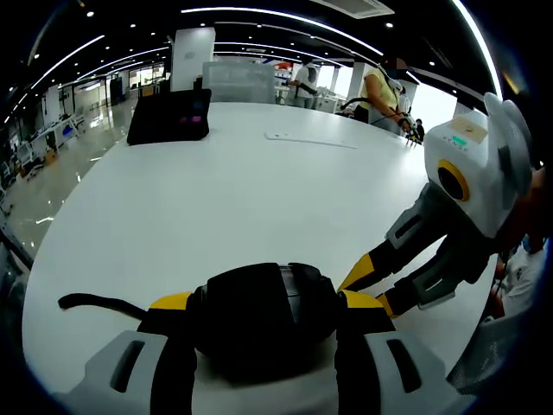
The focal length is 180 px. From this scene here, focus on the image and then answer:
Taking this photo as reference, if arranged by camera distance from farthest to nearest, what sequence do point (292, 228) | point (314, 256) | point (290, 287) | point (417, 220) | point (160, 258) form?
point (292, 228) → point (314, 256) → point (160, 258) → point (417, 220) → point (290, 287)

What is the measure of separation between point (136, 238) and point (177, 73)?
545.6cm

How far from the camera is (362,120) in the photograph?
49.35 inches

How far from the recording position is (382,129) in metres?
1.174

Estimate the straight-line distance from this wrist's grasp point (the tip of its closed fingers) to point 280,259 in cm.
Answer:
7.8

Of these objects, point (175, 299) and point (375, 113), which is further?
point (375, 113)

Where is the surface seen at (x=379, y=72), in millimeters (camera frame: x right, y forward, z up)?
(896, 984, 1142)

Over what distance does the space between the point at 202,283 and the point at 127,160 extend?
1.165ft

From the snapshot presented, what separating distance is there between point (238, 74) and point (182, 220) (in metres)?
1.088

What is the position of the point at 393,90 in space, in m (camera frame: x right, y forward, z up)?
(1.036, 1.039, 1.017)

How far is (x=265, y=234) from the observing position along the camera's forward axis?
0.711ft

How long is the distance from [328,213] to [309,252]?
3.26 inches

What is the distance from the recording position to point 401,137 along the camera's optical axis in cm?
121.4

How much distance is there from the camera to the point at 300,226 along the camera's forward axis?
9.28 inches

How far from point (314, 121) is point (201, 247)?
2.493 feet

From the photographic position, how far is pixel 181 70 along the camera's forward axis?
3.393 meters

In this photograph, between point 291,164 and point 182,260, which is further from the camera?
point 291,164

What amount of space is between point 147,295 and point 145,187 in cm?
19.1

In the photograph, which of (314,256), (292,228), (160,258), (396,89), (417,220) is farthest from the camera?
(396,89)

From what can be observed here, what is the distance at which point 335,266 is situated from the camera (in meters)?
0.193

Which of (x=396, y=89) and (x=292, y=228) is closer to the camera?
(x=292, y=228)

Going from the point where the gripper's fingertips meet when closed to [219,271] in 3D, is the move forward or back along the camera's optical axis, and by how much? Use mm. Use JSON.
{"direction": "forward", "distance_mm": 56}

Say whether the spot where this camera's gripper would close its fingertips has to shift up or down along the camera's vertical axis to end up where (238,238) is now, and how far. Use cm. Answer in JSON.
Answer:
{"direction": "up", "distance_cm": 2.6}

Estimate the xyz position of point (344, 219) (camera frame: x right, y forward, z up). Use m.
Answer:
(0.108, 0.258, -0.014)

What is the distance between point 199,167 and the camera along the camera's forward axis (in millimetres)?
313

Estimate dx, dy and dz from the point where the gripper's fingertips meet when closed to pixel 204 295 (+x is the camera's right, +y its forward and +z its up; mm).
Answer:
(-38, -35, 15)

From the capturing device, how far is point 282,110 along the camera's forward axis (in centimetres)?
84.9
